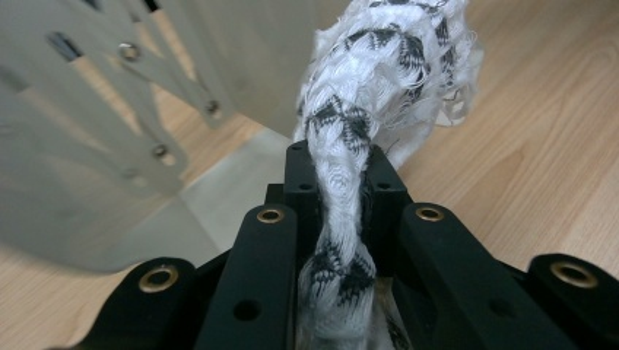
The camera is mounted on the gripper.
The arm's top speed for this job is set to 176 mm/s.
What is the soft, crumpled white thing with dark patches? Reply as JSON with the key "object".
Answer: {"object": "cloth"}
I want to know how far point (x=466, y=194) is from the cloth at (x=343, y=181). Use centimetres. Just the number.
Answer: 12.0
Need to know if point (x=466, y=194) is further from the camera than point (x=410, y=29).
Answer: Yep
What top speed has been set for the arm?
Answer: The arm's top speed is set to 176 mm/s.
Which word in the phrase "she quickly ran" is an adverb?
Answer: The word "quickly".
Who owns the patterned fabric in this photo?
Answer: The photo can't show that.
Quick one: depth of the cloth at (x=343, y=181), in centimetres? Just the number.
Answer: 8.4
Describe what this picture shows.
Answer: A black gripper holds a bunched white cloth with dark markings above a wood-grain surface, with a pale slotted panel off to the left.
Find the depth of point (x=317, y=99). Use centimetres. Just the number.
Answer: 9.4
